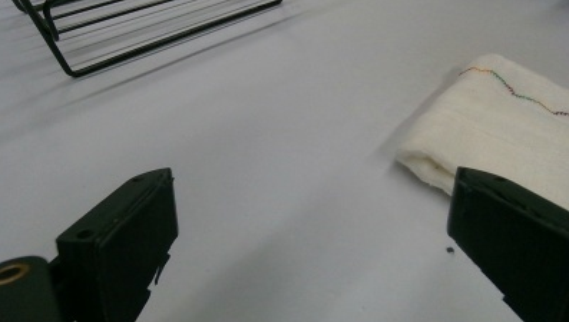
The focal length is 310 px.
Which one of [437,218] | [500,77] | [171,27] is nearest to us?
[437,218]

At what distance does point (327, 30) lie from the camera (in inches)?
11.11

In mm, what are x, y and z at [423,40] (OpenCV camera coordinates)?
(126, -109, 284)

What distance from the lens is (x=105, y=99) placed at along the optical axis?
207 mm

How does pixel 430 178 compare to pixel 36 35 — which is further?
pixel 36 35

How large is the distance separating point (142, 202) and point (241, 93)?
0.158m

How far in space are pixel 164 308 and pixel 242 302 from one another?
0.034 m

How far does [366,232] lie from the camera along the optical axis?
0.533 ft

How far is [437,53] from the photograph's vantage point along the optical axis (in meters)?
0.273

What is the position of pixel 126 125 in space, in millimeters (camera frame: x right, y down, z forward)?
(-100, -23, 194)

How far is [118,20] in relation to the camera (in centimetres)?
26.5

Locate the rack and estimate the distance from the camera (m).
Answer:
(138, 27), 0.260 m

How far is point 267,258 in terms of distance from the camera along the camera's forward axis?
0.150 metres

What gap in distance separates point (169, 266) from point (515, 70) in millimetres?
269

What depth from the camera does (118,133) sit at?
7.46 inches

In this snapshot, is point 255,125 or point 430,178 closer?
point 430,178

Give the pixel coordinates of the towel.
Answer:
(505, 120)

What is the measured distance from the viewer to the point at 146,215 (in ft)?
0.244

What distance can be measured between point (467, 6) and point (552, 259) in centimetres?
35.7
